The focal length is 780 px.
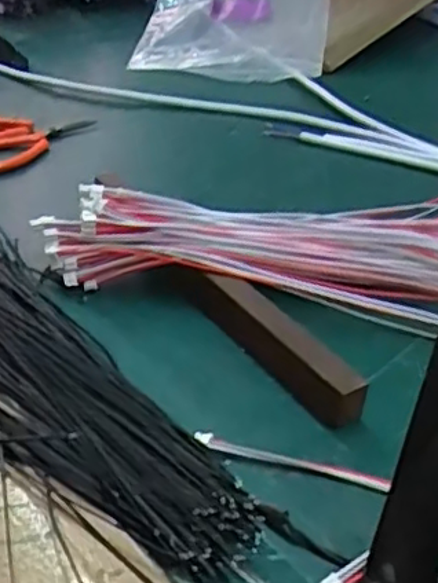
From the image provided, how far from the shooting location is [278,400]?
34.5 centimetres

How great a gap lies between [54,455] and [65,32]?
58.1 centimetres

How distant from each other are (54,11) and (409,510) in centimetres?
69.6

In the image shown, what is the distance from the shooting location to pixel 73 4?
0.81m

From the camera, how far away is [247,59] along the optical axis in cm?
67.3

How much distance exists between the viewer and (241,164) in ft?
1.78

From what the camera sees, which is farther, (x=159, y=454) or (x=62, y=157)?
(x=62, y=157)

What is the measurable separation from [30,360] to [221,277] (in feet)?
0.33

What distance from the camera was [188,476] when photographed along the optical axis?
0.29 meters

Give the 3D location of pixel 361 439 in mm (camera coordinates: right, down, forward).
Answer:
(59, 62, 329)

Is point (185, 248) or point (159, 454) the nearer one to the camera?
point (159, 454)

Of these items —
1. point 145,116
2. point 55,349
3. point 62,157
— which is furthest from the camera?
point 145,116

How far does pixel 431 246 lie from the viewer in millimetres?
445

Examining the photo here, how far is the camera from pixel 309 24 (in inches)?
29.17

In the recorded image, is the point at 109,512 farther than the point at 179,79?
No

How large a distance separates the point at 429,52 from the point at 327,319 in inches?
18.40

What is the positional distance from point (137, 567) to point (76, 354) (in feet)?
0.34

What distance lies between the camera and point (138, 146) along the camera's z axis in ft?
1.83

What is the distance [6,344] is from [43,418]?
0.171ft

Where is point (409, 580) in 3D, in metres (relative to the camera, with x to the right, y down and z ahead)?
(0.057, 0.087, 0.238)

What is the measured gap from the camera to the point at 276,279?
39.5 centimetres

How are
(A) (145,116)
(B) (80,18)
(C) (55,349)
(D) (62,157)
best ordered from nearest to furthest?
(C) (55,349)
(D) (62,157)
(A) (145,116)
(B) (80,18)

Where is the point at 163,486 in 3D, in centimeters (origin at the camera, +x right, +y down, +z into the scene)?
(-2.1, 7.1, 28.4)
